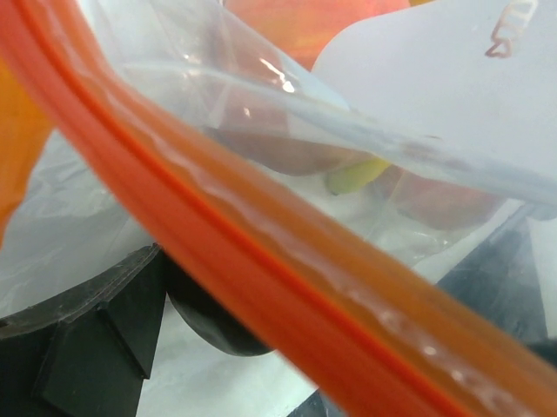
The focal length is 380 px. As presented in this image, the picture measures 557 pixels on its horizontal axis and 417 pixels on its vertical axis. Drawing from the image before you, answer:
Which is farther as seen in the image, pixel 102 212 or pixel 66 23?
pixel 102 212

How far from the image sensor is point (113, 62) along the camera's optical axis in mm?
127

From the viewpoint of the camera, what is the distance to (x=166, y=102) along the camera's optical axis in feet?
0.468

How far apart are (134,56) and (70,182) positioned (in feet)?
0.163

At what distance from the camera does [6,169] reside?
4.45 inches

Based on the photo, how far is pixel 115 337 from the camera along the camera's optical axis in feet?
0.309

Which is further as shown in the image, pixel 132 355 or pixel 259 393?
pixel 259 393

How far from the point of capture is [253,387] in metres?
0.207

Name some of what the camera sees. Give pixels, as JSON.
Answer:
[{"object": "orange zip strip", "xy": [233, 217]}]

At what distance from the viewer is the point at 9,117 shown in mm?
110

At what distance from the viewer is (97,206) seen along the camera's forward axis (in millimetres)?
135

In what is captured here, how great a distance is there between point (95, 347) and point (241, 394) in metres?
0.140

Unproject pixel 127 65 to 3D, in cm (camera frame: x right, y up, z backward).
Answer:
(-5.3, 5.0, -13.0)

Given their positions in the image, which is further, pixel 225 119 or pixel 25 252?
pixel 225 119

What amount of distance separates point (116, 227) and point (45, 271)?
0.093 ft

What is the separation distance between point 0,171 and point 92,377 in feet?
0.240

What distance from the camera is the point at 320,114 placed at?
18.0cm

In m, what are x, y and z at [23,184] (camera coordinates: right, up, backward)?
(-0.083, 0.008, -0.117)
